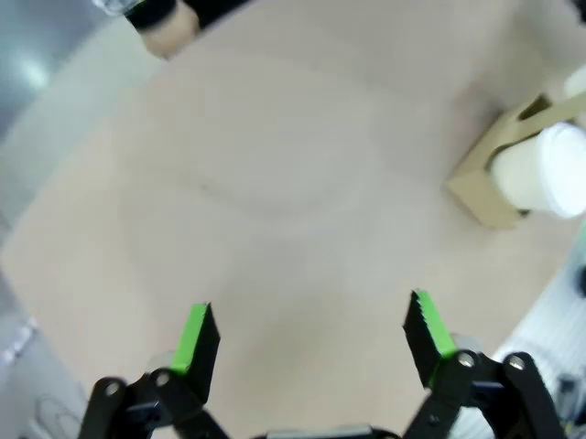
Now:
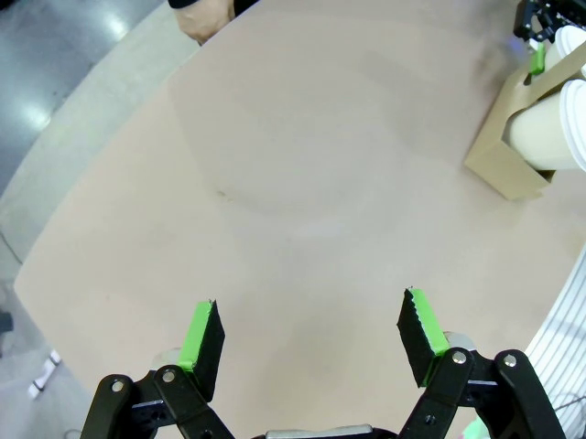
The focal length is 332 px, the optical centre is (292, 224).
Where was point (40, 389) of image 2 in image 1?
[17, 354]
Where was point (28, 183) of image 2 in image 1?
[20, 147]
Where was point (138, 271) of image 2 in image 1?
[121, 259]
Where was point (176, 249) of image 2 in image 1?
[158, 241]
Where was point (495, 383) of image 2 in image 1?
on the gripper
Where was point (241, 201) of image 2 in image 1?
[224, 202]
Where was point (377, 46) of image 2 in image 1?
[376, 59]
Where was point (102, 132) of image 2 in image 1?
[97, 102]
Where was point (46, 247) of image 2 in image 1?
[34, 226]
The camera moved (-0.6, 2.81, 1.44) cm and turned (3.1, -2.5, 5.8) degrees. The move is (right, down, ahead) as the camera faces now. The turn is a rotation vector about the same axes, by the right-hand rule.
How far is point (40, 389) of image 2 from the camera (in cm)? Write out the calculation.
In image 1: (17, 354)
Lens distortion: too large to triangulate
Depth ≈ 123.6 cm
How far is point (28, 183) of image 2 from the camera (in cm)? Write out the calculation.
In image 1: (20, 147)
Lens distortion: too large to triangulate
Depth ≈ 136.9 cm
